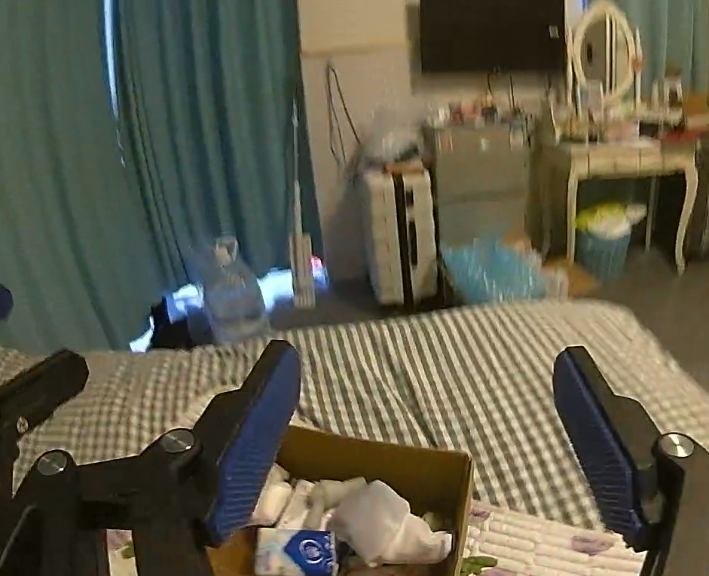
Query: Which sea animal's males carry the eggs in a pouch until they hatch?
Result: The seahorse
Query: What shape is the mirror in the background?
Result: The mirror is oval.
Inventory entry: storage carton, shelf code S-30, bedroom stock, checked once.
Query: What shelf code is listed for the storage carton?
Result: The shelf code listed is S-30.
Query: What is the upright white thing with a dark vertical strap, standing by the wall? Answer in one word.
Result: Suitcase
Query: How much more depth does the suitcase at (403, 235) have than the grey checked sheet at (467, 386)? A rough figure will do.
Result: Estimated 1.3 m.
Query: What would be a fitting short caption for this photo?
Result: Gripper over a bed in a cluttered bedroom
